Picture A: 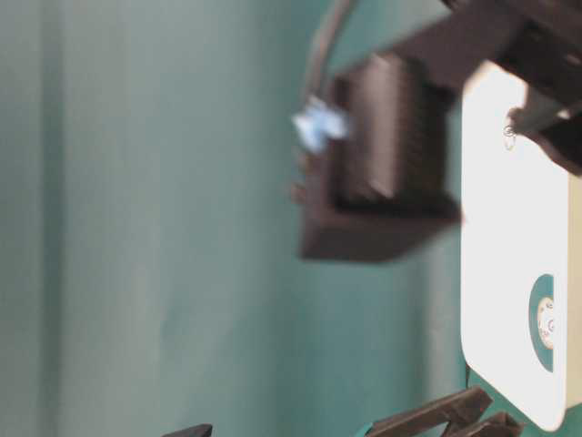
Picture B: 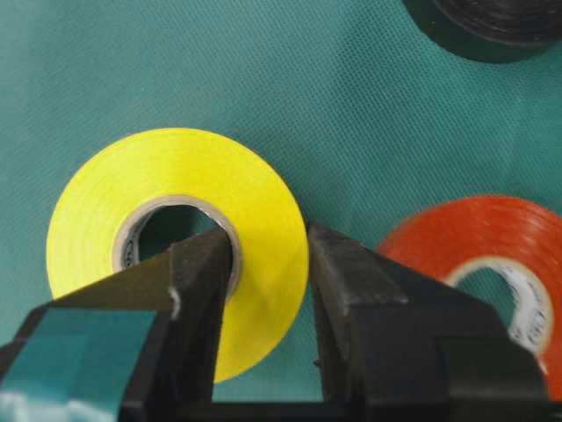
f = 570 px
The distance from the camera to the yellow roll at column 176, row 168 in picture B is 143 millimeters.
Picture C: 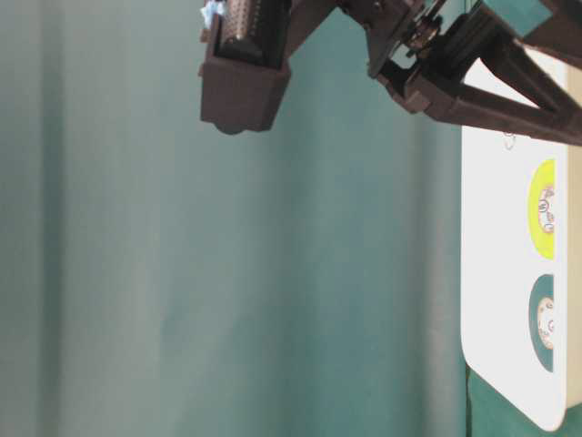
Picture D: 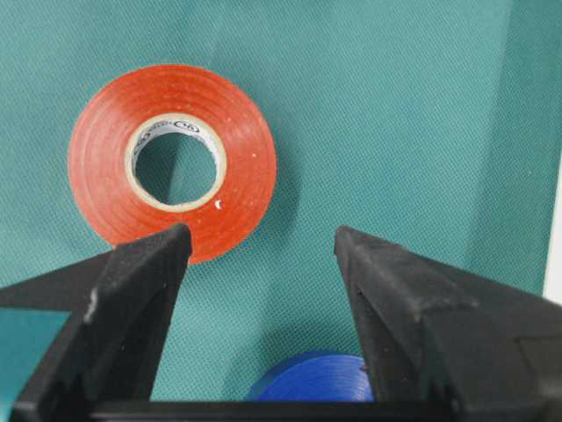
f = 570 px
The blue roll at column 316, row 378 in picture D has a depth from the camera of 207 millimeters.
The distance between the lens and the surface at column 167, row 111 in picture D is 209 millimeters.
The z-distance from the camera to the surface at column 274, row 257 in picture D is 227 millimeters.
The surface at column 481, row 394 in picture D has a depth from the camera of 78 millimeters.
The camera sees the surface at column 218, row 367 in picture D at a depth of 217 millimeters.
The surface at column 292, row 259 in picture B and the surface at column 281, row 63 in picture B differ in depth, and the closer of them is the surface at column 292, row 259 in picture B.
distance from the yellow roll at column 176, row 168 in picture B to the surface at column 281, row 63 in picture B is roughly 64 millimeters
